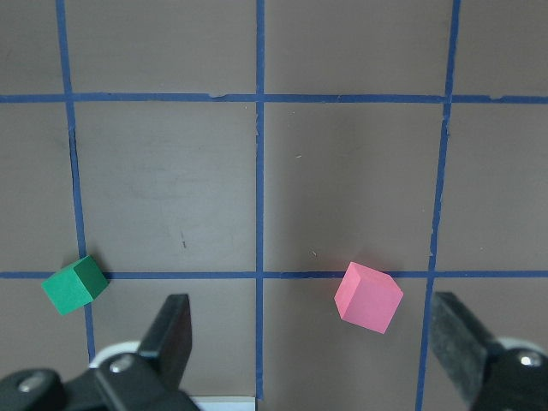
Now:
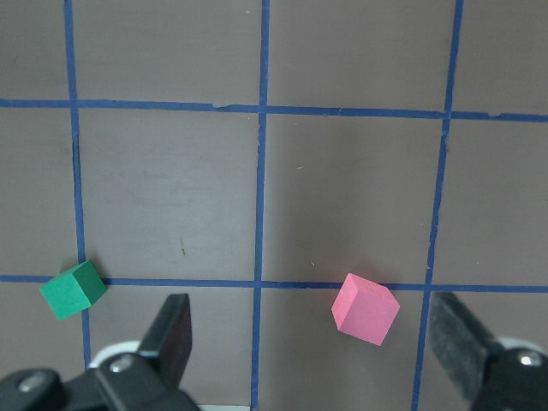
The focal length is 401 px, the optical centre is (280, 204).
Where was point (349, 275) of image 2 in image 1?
[352, 264]
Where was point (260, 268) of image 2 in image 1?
[262, 259]
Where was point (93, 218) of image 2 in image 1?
[93, 213]
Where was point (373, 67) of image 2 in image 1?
[372, 52]
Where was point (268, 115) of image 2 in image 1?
[266, 103]
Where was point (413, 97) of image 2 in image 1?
[413, 81]
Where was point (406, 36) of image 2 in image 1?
[404, 19]
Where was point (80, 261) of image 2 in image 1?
[80, 256]
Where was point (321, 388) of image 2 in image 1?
[326, 377]
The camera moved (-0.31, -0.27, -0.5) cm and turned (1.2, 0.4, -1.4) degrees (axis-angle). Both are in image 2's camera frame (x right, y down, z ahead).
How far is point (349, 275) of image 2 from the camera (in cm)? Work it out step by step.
In image 1: (352, 264)
Lens distortion: small
Without the rotation = (352, 264) rotated by (-1.2, -0.4, 1.4) degrees = (348, 274)
Shift in x = 348 - 349 = -1 px, too small to triangulate
Depth: about 54.6 cm
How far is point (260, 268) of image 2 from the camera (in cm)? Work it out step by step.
In image 1: (262, 259)
Lens distortion: small
Without the rotation = (262, 259) rotated by (-1.2, -0.4, 1.4) degrees = (258, 267)
Shift in x = 258 - 260 = -2 px, too small to triangulate
Depth: about 54.9 cm
